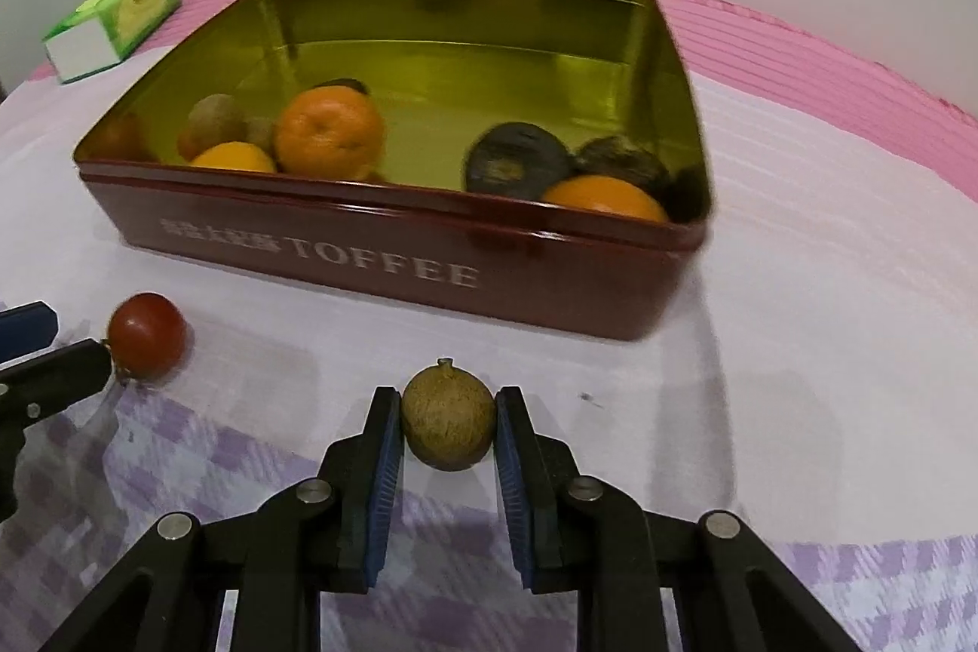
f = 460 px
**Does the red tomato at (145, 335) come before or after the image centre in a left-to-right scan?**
before

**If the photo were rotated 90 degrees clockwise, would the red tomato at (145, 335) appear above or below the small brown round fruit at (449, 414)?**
above

